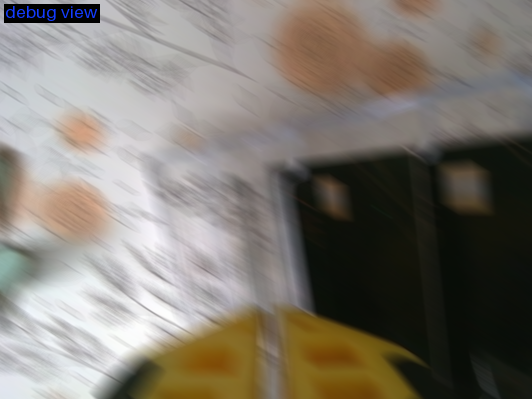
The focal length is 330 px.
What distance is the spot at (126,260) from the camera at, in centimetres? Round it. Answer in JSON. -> {"answer_cm": 16}
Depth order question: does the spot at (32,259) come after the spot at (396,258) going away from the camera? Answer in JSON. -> {"answer": true}
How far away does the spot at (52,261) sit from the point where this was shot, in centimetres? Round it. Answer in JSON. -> {"answer_cm": 15}
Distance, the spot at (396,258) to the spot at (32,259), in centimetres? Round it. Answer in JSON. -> {"answer_cm": 16}
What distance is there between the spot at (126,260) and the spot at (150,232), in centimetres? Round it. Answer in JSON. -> {"answer_cm": 2}
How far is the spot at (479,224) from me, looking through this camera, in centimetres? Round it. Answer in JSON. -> {"answer_cm": 8}
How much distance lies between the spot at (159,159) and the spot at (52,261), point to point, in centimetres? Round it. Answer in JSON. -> {"answer_cm": 7}
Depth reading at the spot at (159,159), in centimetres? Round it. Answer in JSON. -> {"answer_cm": 15}
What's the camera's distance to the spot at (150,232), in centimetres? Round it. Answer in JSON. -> {"answer_cm": 16}
